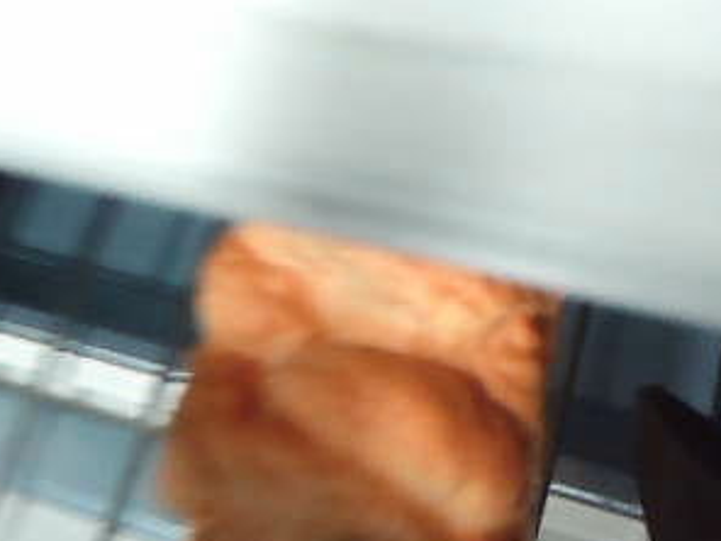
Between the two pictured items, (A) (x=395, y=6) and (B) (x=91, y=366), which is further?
(B) (x=91, y=366)

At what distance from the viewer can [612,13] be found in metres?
0.07

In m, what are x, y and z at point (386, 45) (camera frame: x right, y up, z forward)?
(0.002, 0.015, 0.071)

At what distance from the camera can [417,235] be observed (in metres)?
0.08

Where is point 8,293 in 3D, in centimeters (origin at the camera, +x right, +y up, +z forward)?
(-8.0, -0.5, 24.7)

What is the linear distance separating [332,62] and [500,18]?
1.2cm

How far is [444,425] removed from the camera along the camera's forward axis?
96 mm

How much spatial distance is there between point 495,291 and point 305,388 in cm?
1.9

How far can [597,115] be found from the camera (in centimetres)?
6.8

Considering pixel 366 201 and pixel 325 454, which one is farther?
pixel 325 454

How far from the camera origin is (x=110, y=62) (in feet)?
0.26

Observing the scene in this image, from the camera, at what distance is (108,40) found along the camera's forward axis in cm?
7.8

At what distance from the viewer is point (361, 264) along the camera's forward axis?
10.2cm

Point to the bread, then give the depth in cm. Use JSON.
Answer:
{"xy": [349, 537], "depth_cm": 9.3}

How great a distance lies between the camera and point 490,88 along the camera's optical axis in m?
0.07

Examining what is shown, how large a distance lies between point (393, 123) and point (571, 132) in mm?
12

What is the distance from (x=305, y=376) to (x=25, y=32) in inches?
1.57

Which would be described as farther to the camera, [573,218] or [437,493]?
[437,493]
